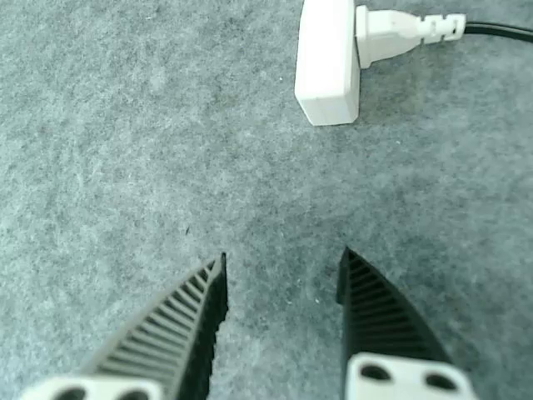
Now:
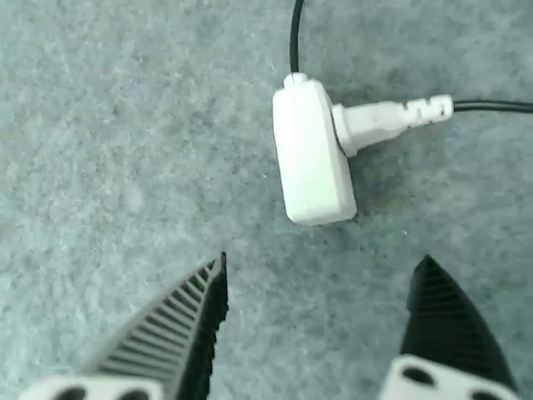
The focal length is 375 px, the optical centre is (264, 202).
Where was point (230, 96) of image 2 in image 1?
[267, 9]
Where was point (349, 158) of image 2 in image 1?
[361, 69]
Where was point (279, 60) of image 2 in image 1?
out of view
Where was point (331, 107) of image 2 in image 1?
[356, 6]
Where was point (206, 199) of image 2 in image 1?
[223, 94]
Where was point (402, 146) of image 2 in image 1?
[413, 68]
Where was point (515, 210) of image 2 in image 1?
[504, 135]
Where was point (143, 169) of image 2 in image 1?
[171, 61]
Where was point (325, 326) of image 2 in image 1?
[305, 218]
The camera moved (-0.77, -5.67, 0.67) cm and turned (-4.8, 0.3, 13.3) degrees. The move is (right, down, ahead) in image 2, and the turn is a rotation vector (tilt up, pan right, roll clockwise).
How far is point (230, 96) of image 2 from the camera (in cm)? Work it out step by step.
In image 1: (267, 9)
Lens distortion: small
With the camera's turn undone = (267, 9) rotated by (4.8, -0.3, -13.3) degrees = (215, -27)
Parallax in y = -27 - 96 = -123 px
Pixels from centre = -27 - 202 = -229 px
Depth = (focal length * move down - pixels from centre * move ahead) / parallax = (375 * (-5.67) - (-229) * 0.67) / (-123) = (-2126.25 - (-153.43)) / (-123) = -1972.82 / (-123) = 16.0 cm
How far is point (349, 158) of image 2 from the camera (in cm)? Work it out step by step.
In image 1: (361, 69)
Lens distortion: small
With the camera's turn undone = (361, 69) rotated by (4.8, -0.3, -13.3) degrees = (324, 13)
Parallax in y = 13 - 158 = -145 px
Pixels from centre = 13 - 202 = -189 px
Depth = (focal length * move down - pixels from centre * move ahead) / parallax = (375 * (-5.67) - (-189) * 0.67) / (-145) = (-2126.25 - (-126.63)) / (-145) = -1999.62 / (-145) = 13.8 cm
